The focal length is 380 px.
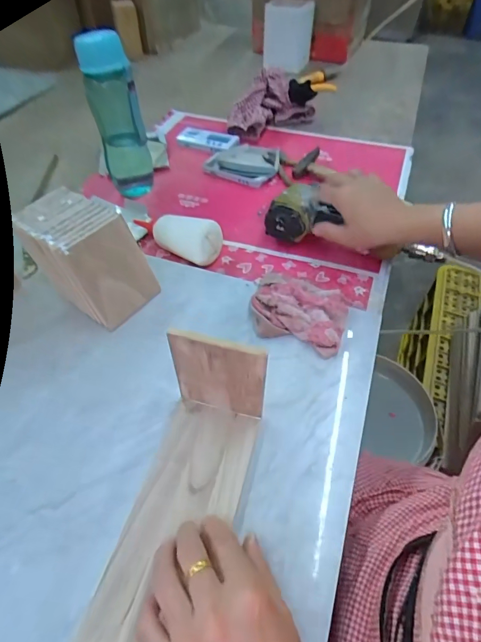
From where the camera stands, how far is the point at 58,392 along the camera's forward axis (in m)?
0.421

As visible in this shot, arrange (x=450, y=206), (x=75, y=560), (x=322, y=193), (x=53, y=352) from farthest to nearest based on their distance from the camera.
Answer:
1. (x=322, y=193)
2. (x=53, y=352)
3. (x=450, y=206)
4. (x=75, y=560)

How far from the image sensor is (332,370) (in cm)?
43.4

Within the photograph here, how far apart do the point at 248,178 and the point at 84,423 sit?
0.529 m

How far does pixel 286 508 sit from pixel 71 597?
185mm

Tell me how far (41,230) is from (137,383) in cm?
20.4

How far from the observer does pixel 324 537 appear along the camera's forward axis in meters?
0.331

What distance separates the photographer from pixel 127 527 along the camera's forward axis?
32.9cm

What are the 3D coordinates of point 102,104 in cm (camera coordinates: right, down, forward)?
(-21.5, -33.9, 59.8)

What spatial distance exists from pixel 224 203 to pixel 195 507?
509 millimetres

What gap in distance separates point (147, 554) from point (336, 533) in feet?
0.526

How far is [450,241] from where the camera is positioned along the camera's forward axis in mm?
421

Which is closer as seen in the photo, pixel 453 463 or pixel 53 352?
pixel 53 352

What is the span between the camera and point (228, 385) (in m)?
0.352

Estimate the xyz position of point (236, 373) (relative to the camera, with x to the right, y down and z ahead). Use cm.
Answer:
(-0.4, 4.7, 33.7)

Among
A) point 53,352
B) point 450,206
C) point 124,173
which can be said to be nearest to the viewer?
point 450,206

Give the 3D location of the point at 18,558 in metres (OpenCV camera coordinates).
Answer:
(-0.184, 0.197, 0.316)

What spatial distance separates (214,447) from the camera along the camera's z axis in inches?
14.55

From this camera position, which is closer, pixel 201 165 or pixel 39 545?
pixel 39 545

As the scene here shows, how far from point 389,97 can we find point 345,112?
174 mm

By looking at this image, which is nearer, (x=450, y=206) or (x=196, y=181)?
(x=450, y=206)

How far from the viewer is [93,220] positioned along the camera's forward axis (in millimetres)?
440

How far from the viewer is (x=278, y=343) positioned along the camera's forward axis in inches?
17.97
